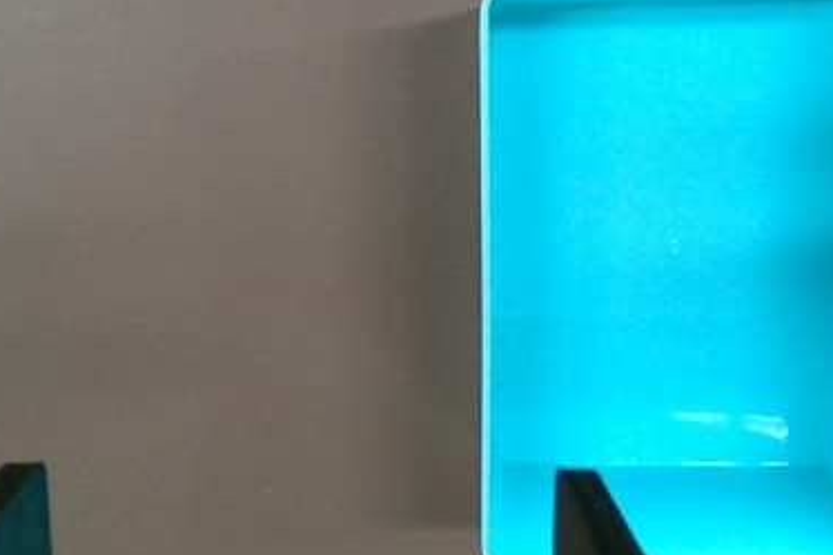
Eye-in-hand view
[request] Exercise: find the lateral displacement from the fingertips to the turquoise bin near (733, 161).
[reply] About 23.4 centimetres to the right.
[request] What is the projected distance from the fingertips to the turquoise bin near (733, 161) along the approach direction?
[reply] Still 35.4 centimetres.
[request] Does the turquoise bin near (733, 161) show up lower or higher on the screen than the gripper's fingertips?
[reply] In the picture, the turquoise bin near (733, 161) appears higher than the gripper's fingertips.
